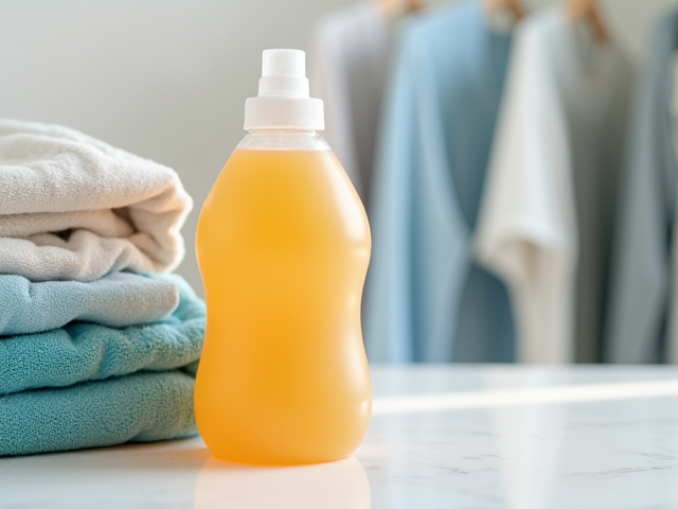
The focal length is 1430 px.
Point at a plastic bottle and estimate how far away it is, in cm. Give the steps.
Position in the image: (284, 288)
Edge pixels: (284, 50), (284, 463)
Apparent span = 463 - 50 = 413 px
Real span ≈ 26.3 cm
Distance from the camera = focal length · real span / apparent span = 1430 · 26.3 / 413 = 91.1 cm
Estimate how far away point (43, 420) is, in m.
0.94
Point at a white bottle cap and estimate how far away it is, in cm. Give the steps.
Position in the image: (284, 95)
Edge pixels: (282, 50), (285, 128)
Apparent span = √((285 - 282)² + (128 - 50)²) = 78 px
Real span ≈ 5.0 cm
Distance from the camera = focal length · real span / apparent span = 1430 · 5.0 / 78 = 91.7 cm
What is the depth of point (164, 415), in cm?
98.5
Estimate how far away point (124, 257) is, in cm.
100.1
